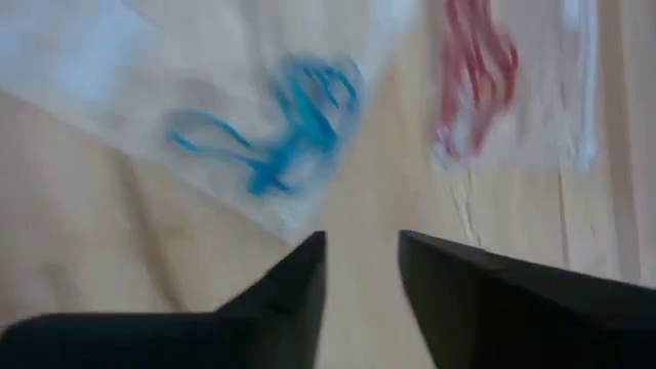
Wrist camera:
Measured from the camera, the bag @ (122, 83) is 157 mm away.
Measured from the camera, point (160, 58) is 163 mm away.
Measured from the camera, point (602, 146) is 271 mm away.
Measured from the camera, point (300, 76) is 186 mm away.
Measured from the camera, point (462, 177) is 223 mm away.
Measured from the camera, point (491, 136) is 230 mm away.
